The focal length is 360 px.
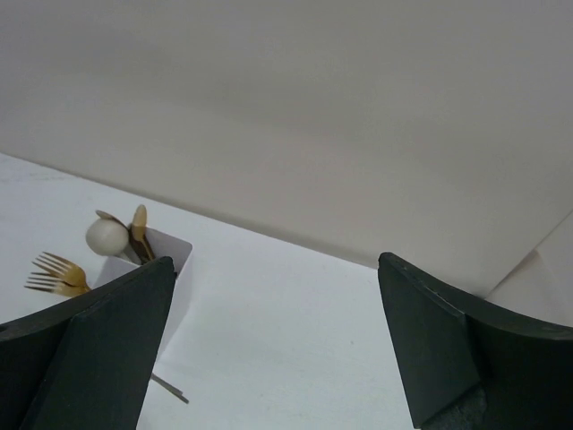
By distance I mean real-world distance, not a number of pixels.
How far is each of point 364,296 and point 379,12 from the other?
43.7 centimetres

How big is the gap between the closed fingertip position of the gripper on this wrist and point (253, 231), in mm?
542

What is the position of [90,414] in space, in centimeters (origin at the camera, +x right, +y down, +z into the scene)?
(-4.9, 4.9, 8.6)

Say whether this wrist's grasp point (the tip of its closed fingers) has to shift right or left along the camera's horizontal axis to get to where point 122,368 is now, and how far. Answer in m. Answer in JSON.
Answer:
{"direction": "left", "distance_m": 0.043}

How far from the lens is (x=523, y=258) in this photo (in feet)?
2.023

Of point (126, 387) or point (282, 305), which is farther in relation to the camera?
point (282, 305)

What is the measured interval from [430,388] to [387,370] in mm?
485

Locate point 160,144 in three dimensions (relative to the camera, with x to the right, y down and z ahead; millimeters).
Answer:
(-221, -126, 610)

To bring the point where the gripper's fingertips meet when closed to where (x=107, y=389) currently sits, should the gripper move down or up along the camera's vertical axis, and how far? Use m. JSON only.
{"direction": "down", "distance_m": 0.027}

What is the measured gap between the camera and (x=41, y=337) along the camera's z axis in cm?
7.0

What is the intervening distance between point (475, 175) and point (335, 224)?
24.3cm

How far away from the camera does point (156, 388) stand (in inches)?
17.59

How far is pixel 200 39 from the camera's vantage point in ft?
1.579

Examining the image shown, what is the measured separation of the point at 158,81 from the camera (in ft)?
1.749

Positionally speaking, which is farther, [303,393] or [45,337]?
[303,393]

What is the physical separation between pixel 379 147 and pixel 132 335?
0.485 metres

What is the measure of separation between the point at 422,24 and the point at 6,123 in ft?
2.365

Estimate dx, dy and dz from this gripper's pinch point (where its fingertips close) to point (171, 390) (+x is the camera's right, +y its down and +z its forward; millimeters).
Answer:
(-143, 200, 297)

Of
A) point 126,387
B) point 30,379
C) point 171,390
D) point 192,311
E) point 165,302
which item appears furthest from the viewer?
point 192,311

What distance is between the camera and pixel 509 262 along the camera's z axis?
2.064 feet

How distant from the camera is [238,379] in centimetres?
47.6

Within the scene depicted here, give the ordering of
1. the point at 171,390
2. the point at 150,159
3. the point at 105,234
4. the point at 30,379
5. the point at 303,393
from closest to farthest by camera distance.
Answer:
the point at 30,379 < the point at 105,234 < the point at 171,390 < the point at 303,393 < the point at 150,159

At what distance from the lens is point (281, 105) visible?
521mm

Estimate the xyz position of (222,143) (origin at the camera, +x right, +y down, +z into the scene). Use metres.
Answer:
(-0.109, -0.122, 0.585)

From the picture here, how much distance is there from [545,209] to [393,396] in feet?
1.216

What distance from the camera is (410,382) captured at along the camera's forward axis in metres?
0.112

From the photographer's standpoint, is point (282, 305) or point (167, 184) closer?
point (282, 305)
